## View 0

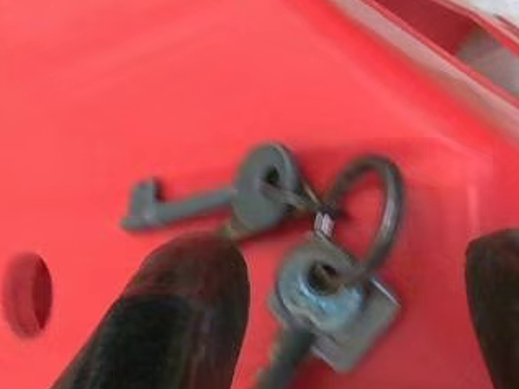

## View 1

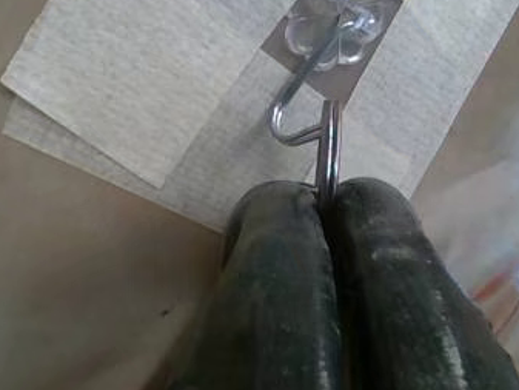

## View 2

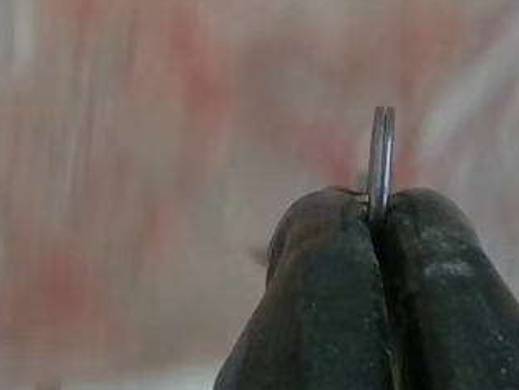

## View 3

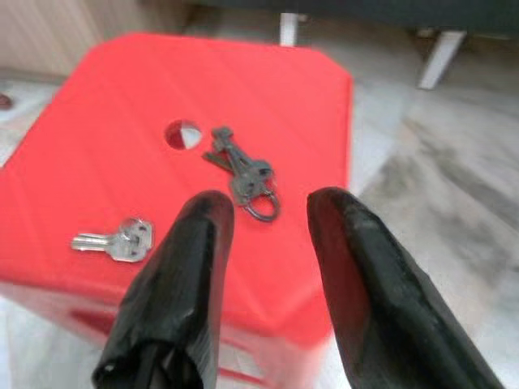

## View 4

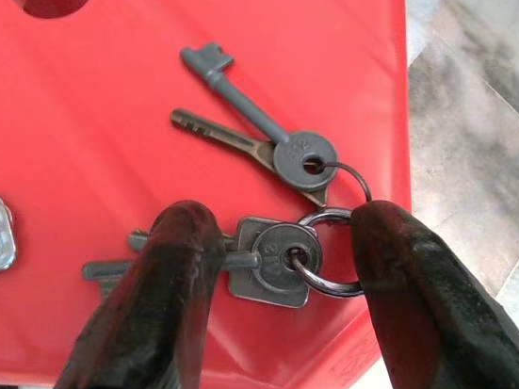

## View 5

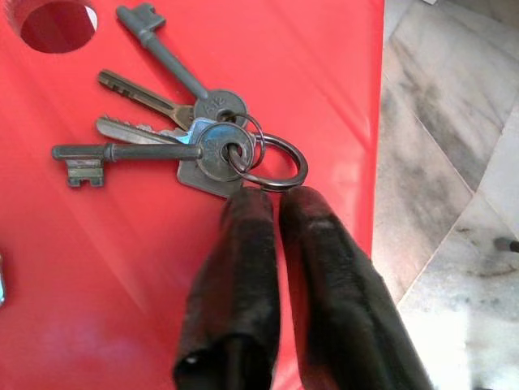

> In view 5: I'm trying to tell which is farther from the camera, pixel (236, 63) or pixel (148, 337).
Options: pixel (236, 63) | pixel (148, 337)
pixel (236, 63)
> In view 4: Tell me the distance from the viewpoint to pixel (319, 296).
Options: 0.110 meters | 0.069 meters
0.110 meters
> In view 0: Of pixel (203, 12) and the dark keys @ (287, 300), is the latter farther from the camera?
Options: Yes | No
No
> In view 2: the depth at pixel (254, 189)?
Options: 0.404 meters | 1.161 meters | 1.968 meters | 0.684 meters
0.404 meters
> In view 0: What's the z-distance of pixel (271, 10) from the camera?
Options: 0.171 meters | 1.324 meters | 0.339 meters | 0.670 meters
0.171 meters
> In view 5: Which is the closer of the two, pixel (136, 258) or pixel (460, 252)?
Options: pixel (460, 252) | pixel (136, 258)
pixel (136, 258)
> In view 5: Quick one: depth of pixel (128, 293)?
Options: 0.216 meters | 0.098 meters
0.098 meters
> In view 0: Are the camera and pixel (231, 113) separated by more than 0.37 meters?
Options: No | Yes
No
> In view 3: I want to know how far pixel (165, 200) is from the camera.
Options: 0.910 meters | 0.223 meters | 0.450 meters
0.223 meters
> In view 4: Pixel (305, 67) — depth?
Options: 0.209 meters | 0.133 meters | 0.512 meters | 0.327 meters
0.133 meters
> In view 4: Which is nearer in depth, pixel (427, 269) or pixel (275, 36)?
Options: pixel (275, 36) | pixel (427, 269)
pixel (427, 269)
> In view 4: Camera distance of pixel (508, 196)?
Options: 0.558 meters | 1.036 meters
0.558 meters
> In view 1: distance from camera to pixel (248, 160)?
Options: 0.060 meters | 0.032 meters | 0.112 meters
0.112 meters
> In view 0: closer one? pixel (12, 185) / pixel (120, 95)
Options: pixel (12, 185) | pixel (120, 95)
pixel (120, 95)
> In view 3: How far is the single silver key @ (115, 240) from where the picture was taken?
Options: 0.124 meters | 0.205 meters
0.205 meters
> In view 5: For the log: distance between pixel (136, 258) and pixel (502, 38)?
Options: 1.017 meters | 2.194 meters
1.017 meters
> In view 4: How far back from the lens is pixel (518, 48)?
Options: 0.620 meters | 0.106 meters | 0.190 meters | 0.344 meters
0.620 meters
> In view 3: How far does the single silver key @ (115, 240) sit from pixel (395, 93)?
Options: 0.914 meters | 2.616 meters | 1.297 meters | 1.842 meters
0.914 meters
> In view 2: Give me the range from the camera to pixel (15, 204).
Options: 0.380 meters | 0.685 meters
0.380 meters
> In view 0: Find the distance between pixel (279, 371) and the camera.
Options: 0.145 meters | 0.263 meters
0.145 meters
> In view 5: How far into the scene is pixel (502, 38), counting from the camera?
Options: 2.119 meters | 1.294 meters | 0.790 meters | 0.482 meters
0.790 meters
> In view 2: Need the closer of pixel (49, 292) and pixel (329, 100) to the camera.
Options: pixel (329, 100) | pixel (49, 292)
pixel (329, 100)
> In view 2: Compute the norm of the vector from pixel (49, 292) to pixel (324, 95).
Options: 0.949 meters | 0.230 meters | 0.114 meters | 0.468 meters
0.230 meters
